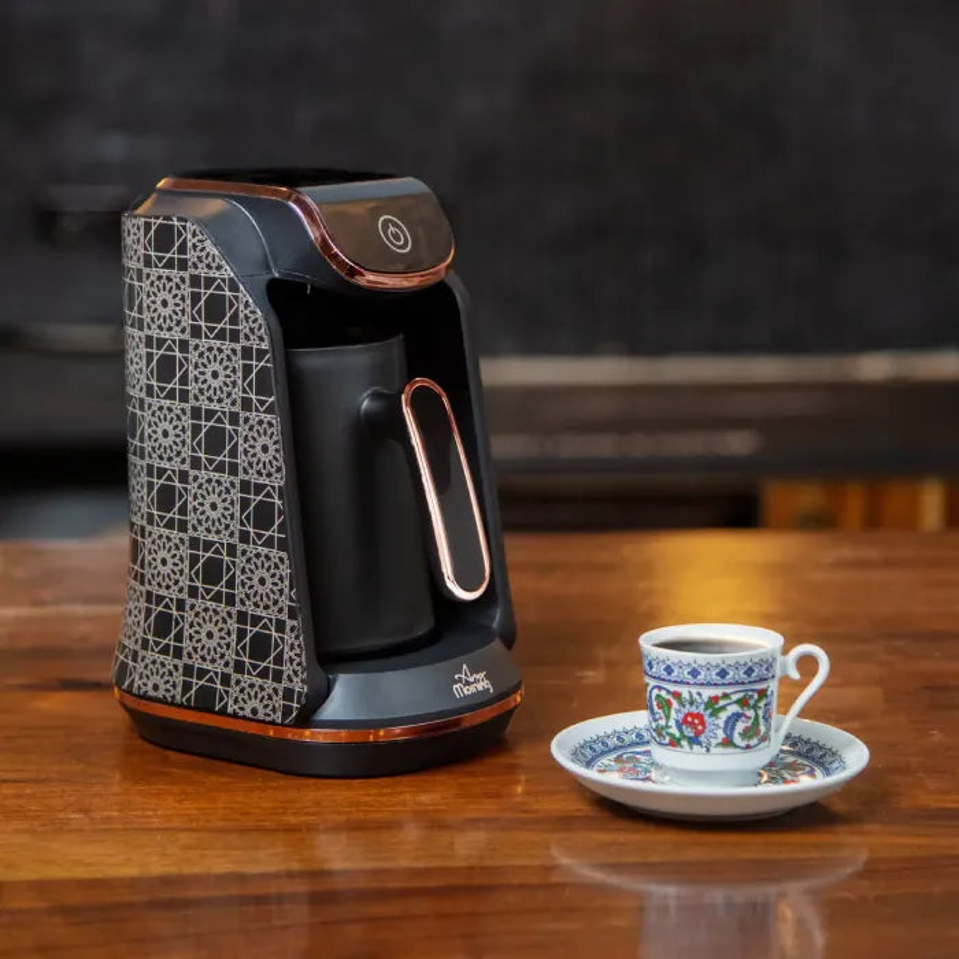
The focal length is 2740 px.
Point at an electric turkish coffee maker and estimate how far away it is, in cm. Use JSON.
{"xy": [307, 478], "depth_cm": 109.7}
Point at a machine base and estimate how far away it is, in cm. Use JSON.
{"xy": [322, 741], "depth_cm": 107.5}
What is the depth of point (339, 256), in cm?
106.4
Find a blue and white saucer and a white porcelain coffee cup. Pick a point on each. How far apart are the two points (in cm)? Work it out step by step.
Blue and white saucer: at (774, 791), depth ~ 99.7 cm
White porcelain coffee cup: at (719, 699), depth ~ 102.5 cm
Offset in the image plane ~ 3.6 cm
Depth offset = 102.5 - 99.7 = 2.8 cm
Straight-line distance = sqrt(offset in the image plane**2 + depth offset**2) = sqrt(3.6**2 + 2.8**2) = 4.6 cm
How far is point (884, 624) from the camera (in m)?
1.340
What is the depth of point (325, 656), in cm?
110.3
